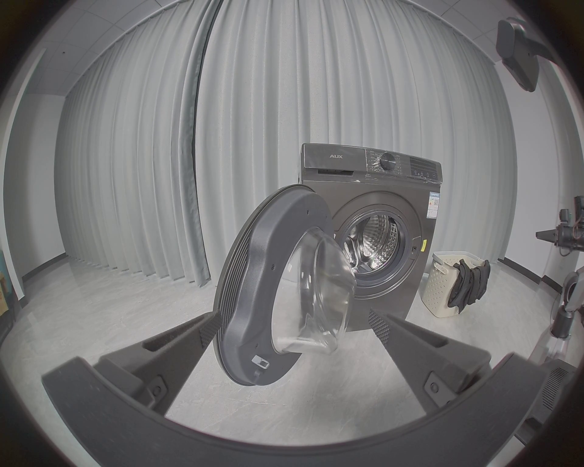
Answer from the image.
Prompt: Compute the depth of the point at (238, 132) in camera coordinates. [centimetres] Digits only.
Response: 82

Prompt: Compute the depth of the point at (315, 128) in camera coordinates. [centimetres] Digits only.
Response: 88

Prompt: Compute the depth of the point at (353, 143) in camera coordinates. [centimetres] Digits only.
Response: 90

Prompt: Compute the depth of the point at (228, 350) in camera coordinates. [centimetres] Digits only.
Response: 17

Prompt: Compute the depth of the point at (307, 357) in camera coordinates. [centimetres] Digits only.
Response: 59

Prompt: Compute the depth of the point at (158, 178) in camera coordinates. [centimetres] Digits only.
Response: 87

